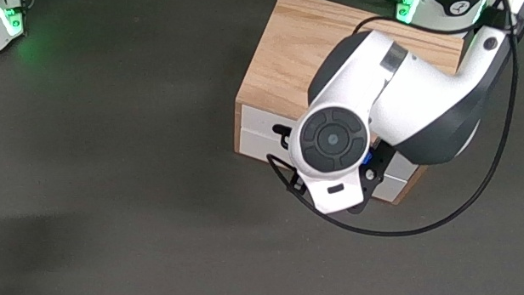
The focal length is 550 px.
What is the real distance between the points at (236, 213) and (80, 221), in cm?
31.5
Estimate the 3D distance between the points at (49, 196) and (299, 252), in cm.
51.6
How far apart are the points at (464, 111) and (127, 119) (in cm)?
76.3
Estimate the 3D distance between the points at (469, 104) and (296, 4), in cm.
53.0
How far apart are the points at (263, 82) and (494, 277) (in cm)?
56.7
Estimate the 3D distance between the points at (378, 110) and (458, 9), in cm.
69.9
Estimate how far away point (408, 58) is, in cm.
58.8
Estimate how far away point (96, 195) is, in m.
1.136
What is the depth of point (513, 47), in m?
0.572
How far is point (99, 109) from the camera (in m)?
1.208
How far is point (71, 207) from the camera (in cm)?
112.9
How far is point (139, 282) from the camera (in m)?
1.070
